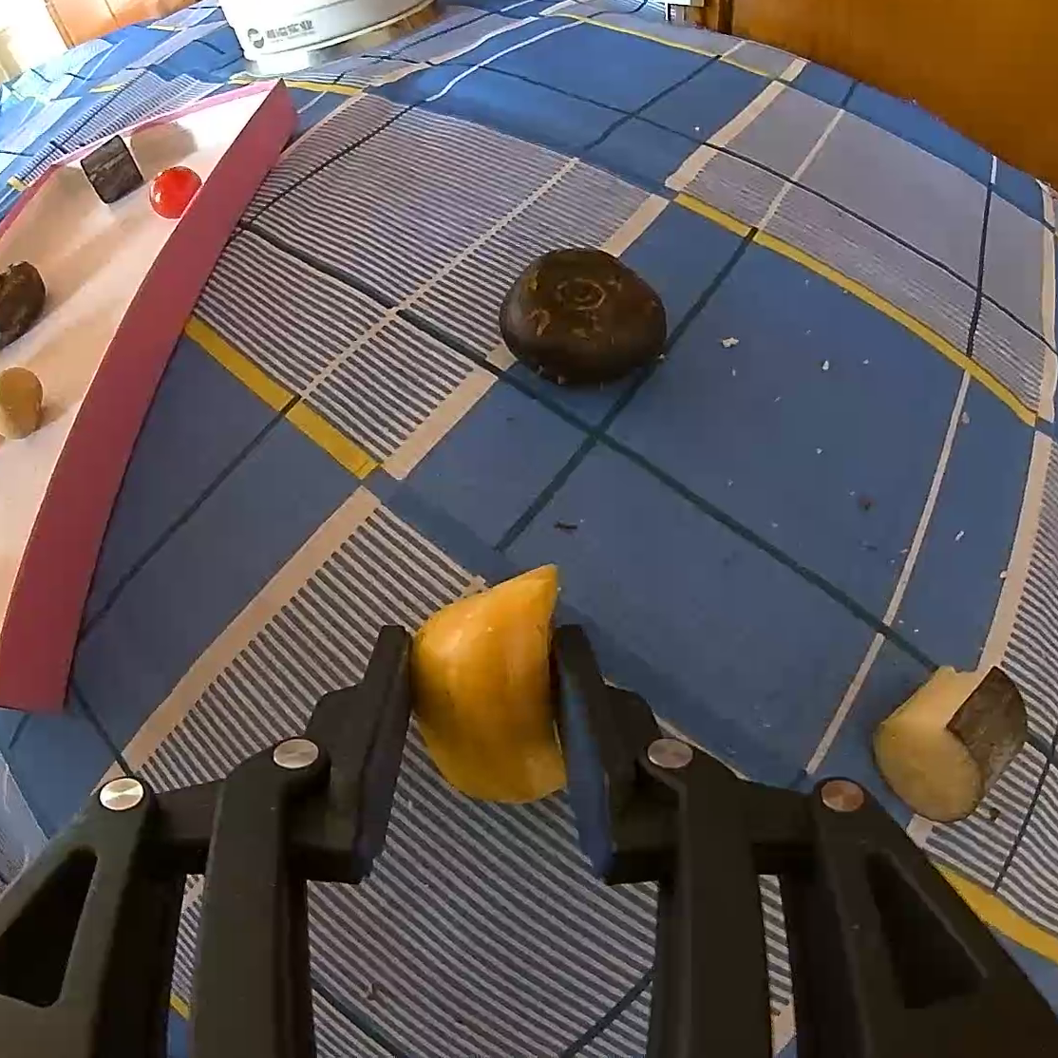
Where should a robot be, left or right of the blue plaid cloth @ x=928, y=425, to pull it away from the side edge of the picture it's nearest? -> Left
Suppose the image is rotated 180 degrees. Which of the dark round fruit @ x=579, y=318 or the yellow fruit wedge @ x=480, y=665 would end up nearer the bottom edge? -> The dark round fruit
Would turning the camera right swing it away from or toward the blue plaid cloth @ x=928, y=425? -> Toward
